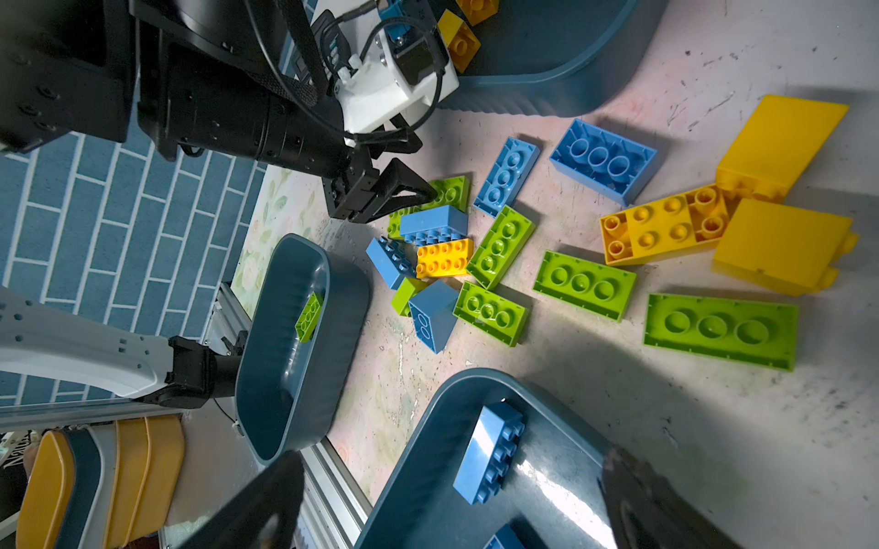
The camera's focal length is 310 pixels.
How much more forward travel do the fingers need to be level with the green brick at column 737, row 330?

3.0 inches.

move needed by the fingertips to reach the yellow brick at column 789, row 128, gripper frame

You'd move 6.7 inches right, 3.3 inches up and 4.1 inches forward.

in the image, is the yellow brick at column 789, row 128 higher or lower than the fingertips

In the image, the yellow brick at column 789, row 128 appears higher than the fingertips.

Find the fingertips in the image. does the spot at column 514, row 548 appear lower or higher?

In the image, the spot at column 514, row 548 appears lower than the fingertips.

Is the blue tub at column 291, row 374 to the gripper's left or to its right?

It's left for the blue tub at column 291, row 374.

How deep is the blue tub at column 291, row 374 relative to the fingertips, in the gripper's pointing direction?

12.0 inches ahead.

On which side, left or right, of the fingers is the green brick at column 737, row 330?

I'm going with right.

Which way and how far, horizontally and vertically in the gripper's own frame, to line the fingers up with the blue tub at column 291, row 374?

The sideways and vertical offset from the gripper's axis to the blue tub at column 291, row 374 is 9.1 inches left and 9.3 inches down.

